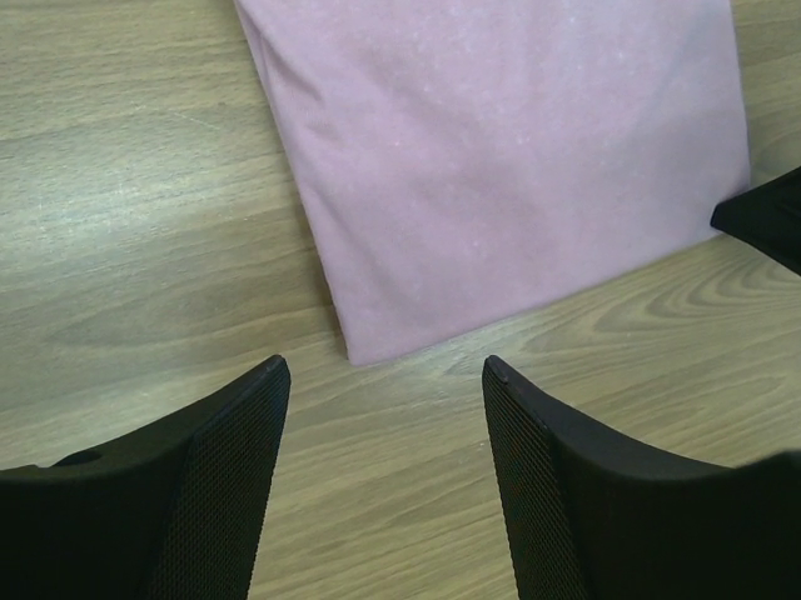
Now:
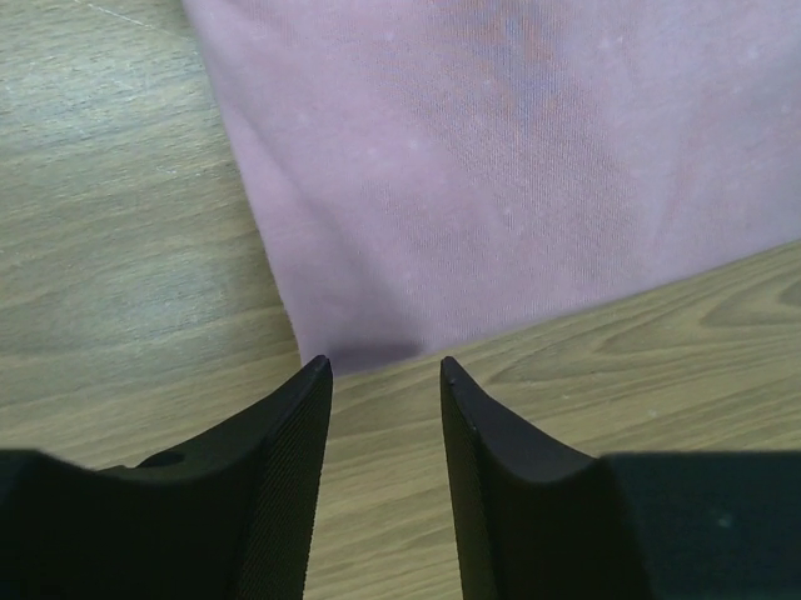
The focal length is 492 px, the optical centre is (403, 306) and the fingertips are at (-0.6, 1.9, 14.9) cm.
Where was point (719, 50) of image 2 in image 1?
[587, 142]
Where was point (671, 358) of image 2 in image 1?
[577, 356]
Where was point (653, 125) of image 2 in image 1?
[556, 186]
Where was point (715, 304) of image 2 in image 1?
[601, 314]
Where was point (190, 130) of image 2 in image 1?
[243, 191]
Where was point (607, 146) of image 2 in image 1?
[531, 199]
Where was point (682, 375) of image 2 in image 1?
[588, 371]
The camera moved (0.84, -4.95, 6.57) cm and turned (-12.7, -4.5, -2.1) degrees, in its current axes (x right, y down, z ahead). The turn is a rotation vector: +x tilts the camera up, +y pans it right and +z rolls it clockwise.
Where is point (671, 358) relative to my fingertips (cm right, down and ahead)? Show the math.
In image 1: (577, 356)
Lens distortion: small
Corrected for the turn = (577, 356) rotated by (12.7, 4.5, 2.1) degrees = (622, 254)
Shift in y = 254 - 358 = -104 px
Pixels from centre = 254 - 306 = -52 px
Depth = (focal length × move down - pixels from centre × move ahead) / shift = (492 × (-4.95) - (-52) × 6.57) / (-104) = (-2435.4 - (-341.64)) / (-104) = -2093.76 / (-104) = 20.1 cm
Right of the camera = (x - centre x) × depth / focal length = (671 - 403) × 20.1 / 492 = 10.9 cm
Down from the camera = (y - centre y) × depth / focal length = (358 - 306) × 20.1 / 492 = 2.1 cm
From the fingertips = (right, down, depth) - fingertips = (10.9, 2.1, 20.1) - (-0.6, 1.9, 14.9) = (11.5, 0.2, 5.2) cm
Would the fingertips close on that exact spot? no
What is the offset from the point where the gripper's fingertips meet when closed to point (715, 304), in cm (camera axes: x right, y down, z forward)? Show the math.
In image 1: (601, 314)
Lens distortion: small
Corrected for the turn = (601, 314) rotated by (12.7, 4.5, 2.1) degrees = (654, 210)
Shift in y = 210 - 304 = -94 px
Pixels from centre = 210 - 306 = -96 px
Depth = (focal length × move down - pixels from centre × move ahead) / shift = (492 × (-4.95) - (-96) × 6.57) / (-94) = (-2435.4 - (-630.72)) / (-94) = -1804.68 / (-94) = 19.2 cm
Right of the camera ≈ 12.3 cm
Down from the camera ≈ -0.1 cm
From the fingertips = (right, down, depth) - fingertips = (12.3, -0.1, 19.2) - (-0.6, 1.9, 14.9) = (12.9, -2.0, 4.3) cm
Would the fingertips close on that exact spot? no
